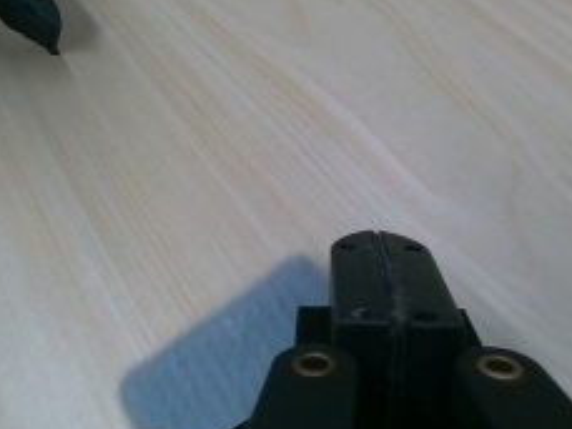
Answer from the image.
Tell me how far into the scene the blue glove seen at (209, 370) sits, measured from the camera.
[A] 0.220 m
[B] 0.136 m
B
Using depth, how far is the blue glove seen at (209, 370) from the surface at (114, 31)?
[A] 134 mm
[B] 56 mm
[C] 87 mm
A
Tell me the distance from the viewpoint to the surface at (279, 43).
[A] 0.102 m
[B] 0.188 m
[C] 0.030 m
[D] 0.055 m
B
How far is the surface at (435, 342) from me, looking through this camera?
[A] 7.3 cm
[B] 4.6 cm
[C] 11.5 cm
A
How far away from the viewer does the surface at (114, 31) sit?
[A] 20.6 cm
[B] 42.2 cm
A
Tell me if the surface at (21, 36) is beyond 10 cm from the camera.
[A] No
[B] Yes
B
